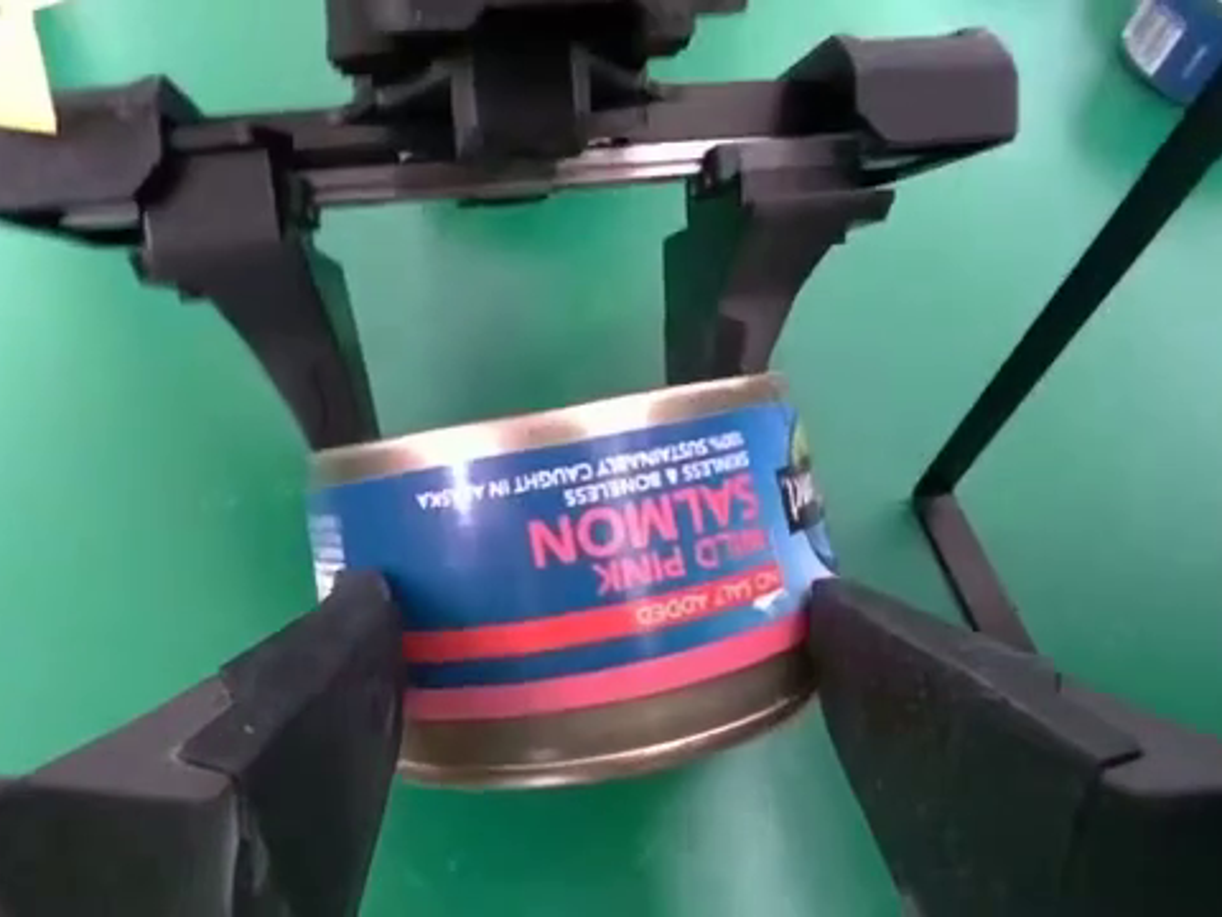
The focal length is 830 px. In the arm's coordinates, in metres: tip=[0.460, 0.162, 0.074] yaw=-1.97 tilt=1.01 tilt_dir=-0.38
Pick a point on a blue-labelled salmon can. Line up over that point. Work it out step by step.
Blue-labelled salmon can: at (563, 546)
Going straight down, the gripper lands at: (613, 601)
Offset right in the picture: about -0.006 m
Offset up in the picture: about -0.003 m
Picture right, in the arm's axes = (cos(yaw), sin(yaw)) = (cos(-1.97), sin(-1.97)) = (-0.389, -0.921)
Picture up, in the arm's axes = (-sin(yaw), cos(yaw)) = (0.921, -0.389)
Move = offset right * picture right + offset up * picture up = -0.006 * (-0.389, -0.921) + (-0.003) * (0.921, -0.389) = (0.000, 0.007) m
Goal = tip + move = (0.460, 0.162) + (0.000, 0.007) = (0.460, 0.169) m
Length of the move = sqrt(0.000^2 + 0.007^2) = 0.007 m
Lined up before the move (within 0.02 m)? 0.007 < 0.02, so yes
